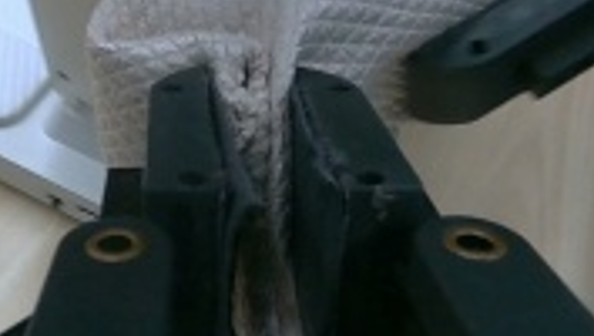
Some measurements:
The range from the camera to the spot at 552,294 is 6.6 centimeters.
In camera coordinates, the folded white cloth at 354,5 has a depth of 10.7 centimeters.
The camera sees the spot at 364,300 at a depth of 8.0 centimeters.
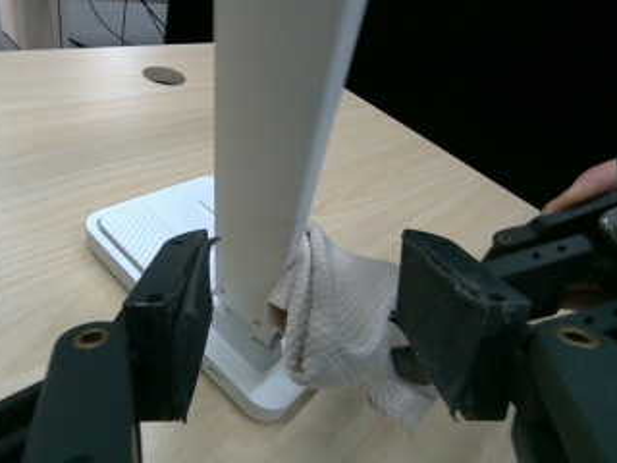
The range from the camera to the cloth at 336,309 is 16.2 centimeters.
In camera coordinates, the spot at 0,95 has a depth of 35.1 centimeters.
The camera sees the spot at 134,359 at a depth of 6.8 centimeters.
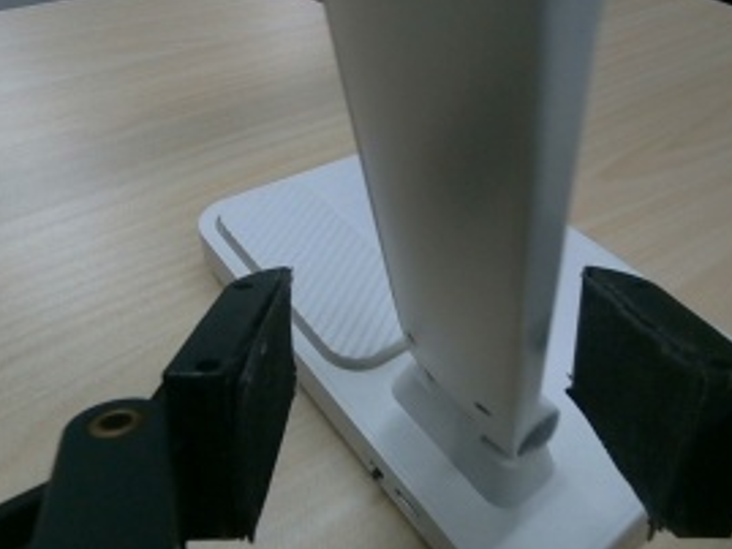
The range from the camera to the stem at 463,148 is 6.4 centimeters.
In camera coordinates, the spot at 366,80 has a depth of 8.4 centimeters.
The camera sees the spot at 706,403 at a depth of 6.9 centimeters.
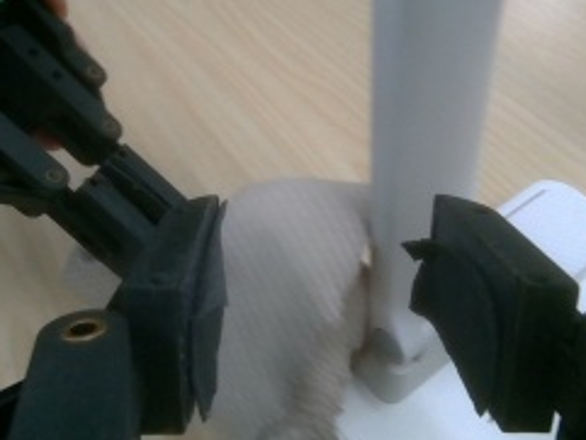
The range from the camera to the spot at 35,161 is 15.4 centimeters.
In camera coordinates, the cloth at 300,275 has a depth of 15.2 centimeters.
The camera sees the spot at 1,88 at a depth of 17.6 centimeters.
